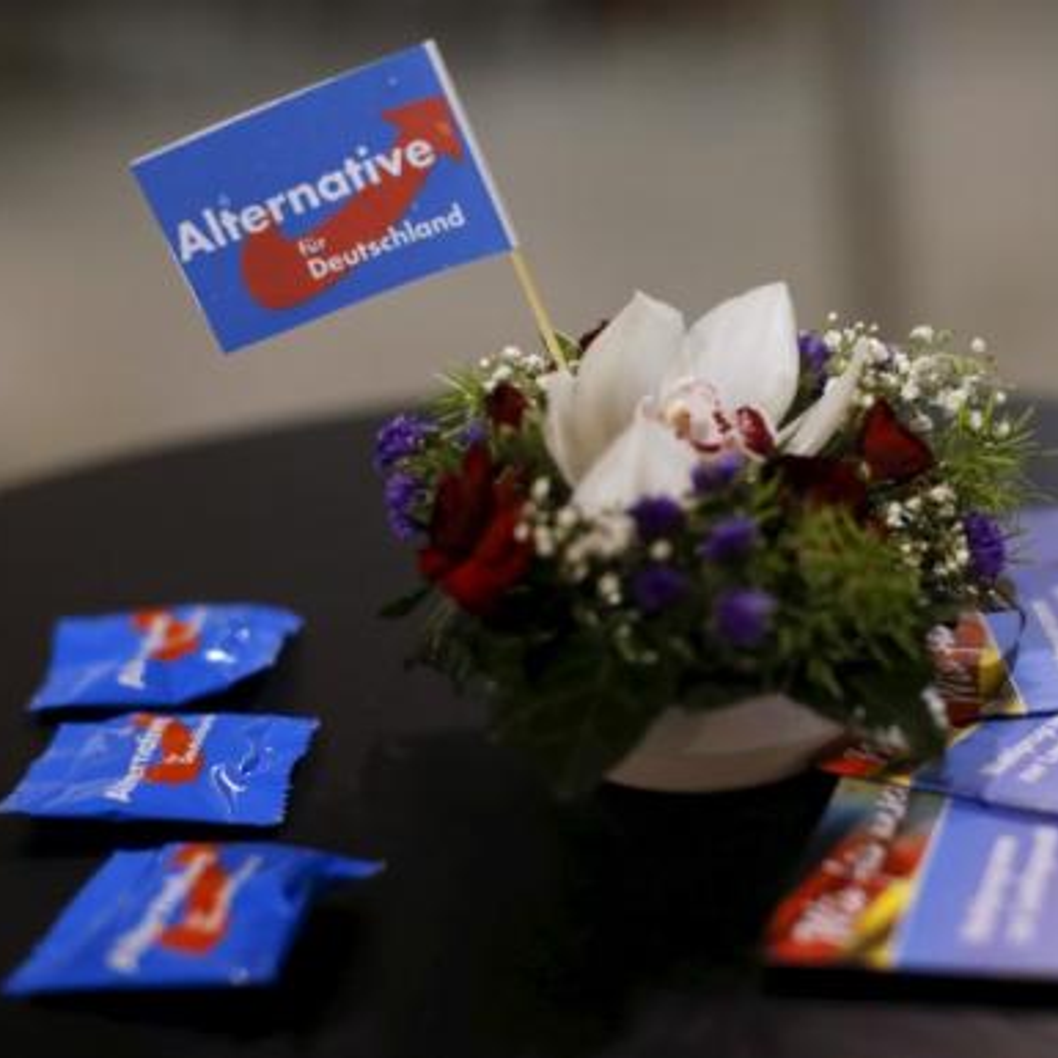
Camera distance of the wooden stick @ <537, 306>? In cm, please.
Relative to the camera, the wooden stick @ <537, 306> sits at a depth of 76.3 centimetres.
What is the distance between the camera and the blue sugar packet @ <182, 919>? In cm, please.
From the viewpoint of this photo, the blue sugar packet @ <182, 919> is 66.2 centimetres away.
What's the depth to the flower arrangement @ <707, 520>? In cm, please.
In camera coordinates, the flower arrangement @ <707, 520> has a depth of 67.4 centimetres.
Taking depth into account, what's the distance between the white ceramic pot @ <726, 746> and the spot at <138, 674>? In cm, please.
The white ceramic pot @ <726, 746> and the spot at <138, 674> are 19.8 centimetres apart.
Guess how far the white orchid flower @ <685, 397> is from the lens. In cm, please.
The white orchid flower @ <685, 397> has a depth from the camera of 69.4 centimetres.
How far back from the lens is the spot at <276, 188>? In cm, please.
The z-distance from the camera to the spot at <276, 188> is 73.8 centimetres.
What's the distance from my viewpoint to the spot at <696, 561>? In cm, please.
The z-distance from the camera to the spot at <696, 561> is 67.4 centimetres.
